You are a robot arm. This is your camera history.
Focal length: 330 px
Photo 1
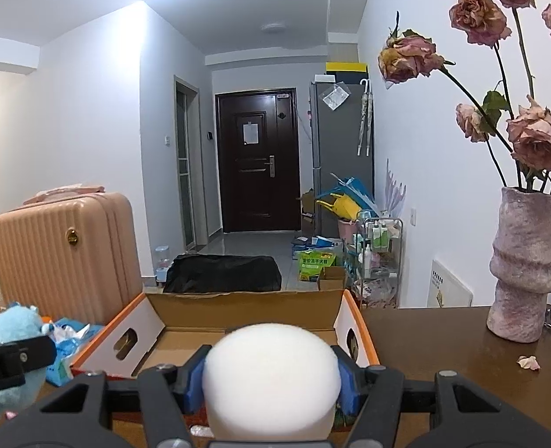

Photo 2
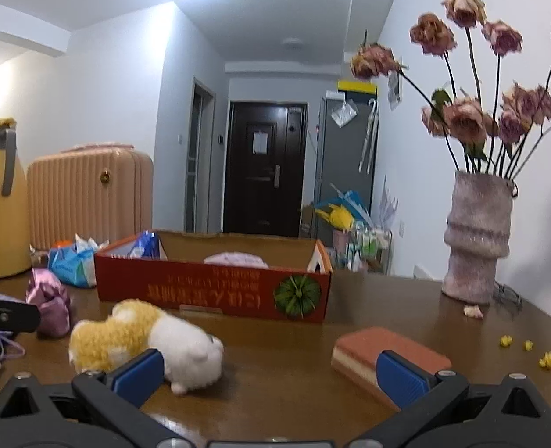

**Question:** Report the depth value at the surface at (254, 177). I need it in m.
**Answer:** approximately 4.97 m

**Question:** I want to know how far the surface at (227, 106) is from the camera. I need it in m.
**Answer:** approximately 4.82 m

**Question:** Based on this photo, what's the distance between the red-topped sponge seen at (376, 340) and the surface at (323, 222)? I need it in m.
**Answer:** approximately 2.86 m

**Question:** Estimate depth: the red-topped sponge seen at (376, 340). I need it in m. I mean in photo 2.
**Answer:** approximately 0.30 m

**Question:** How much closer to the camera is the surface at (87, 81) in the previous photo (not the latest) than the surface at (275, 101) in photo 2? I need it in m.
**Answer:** 2.24 m

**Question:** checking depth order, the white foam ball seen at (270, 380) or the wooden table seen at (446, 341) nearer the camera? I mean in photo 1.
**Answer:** the white foam ball

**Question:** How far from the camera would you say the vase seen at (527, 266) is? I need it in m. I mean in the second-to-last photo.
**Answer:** approximately 0.38 m

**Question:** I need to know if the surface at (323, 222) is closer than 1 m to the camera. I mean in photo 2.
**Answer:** no

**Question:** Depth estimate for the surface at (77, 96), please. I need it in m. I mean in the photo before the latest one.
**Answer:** approximately 2.55 m

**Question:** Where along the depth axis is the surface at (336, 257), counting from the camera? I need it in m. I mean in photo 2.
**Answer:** approximately 2.79 m

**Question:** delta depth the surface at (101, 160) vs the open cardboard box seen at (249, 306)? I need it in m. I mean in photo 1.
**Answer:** approximately 2.15 m

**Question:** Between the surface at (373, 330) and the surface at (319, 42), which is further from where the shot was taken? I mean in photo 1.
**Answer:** the surface at (319, 42)

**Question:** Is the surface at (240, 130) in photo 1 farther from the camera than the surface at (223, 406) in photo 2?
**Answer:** yes

